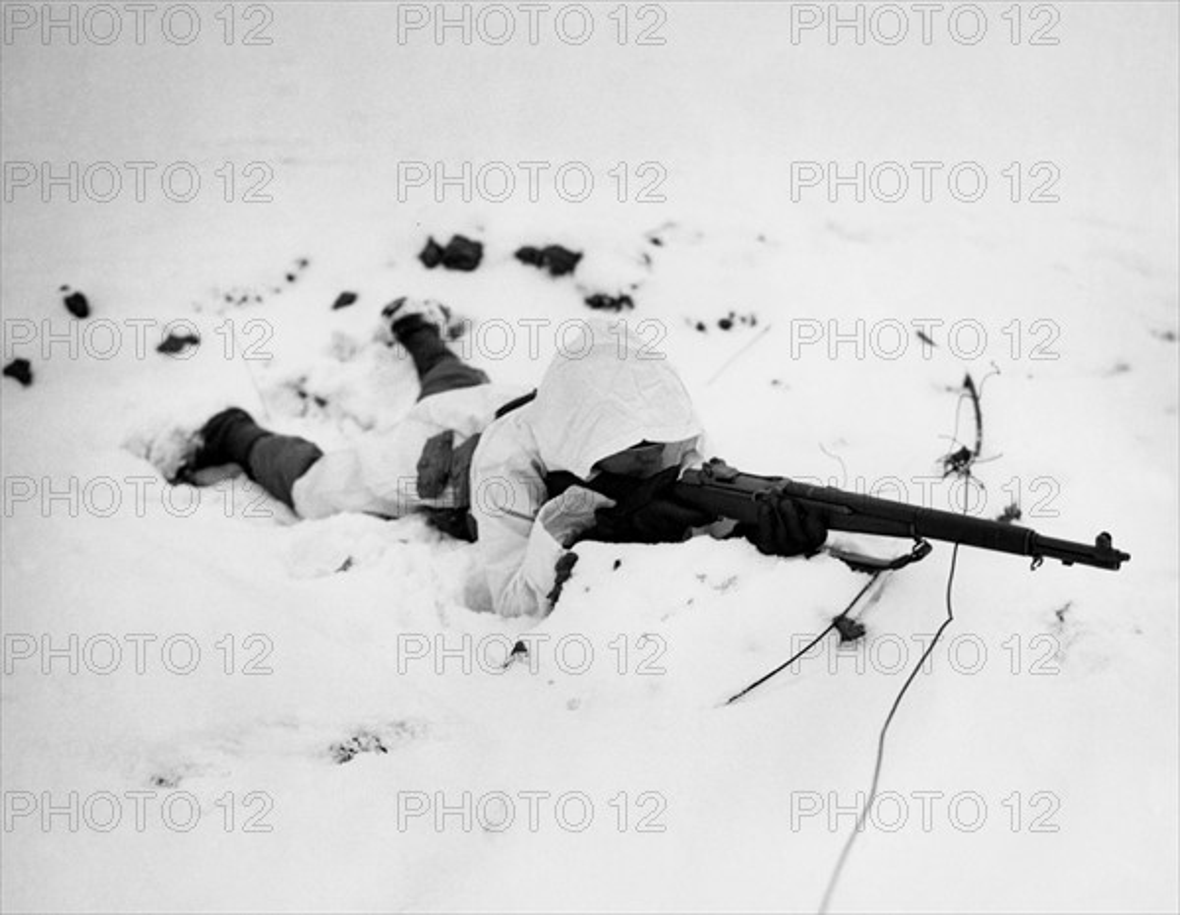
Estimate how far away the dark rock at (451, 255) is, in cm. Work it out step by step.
Opposite edges: (420, 249), (484, 255)
Real size ≈ 23.7 cm
Apparent size = √((484 − 420)² + (255 − 249)²) = 64 px
Focal length ≈ 1180 px
Depth = focal length × real size / apparent size = 1180 × 23.7 / 64 = 437.0 cm
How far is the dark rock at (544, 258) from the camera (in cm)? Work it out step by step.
Opposite edges: (518, 248), (577, 267)
Real size ≈ 22.5 cm
Apparent size = √((577 − 518)² + (267 − 248)²) = 62 px
Depth = focal length × real size / apparent size = 1180 × 22.5 / 62 = 428.2 cm
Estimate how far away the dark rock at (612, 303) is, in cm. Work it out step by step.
Opposite edges: (584, 301), (634, 303)
Real size ≈ 17.8 cm
Apparent size = √((634 − 584)² + (303 − 301)²) = 50 px
Depth = focal length × real size / apparent size = 1180 × 17.8 / 50 = 420.1 cm
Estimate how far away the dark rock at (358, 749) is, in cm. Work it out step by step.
Opposite edges: (329, 753), (383, 739)
Real size ≈ 11.7 cm
Apparent size = √((383 − 329)² + (753 − 739)²) = 56 px
Depth = focal length × real size / apparent size = 1180 × 11.7 / 56 = 246.5 cm
